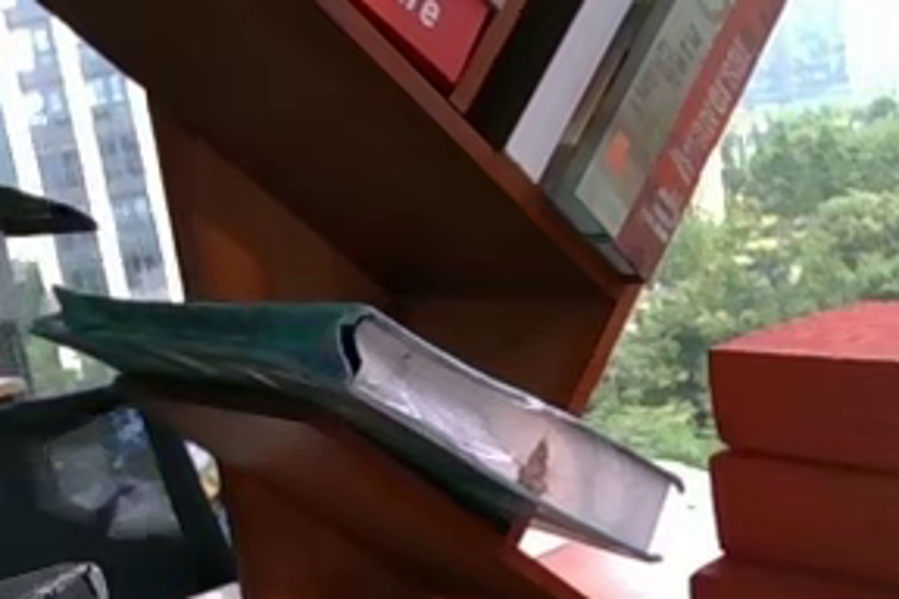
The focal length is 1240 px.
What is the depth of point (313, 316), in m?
0.362
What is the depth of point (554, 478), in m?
0.410
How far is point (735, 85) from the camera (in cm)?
52.2
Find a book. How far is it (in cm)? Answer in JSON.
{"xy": [519, 460], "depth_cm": 40.0}
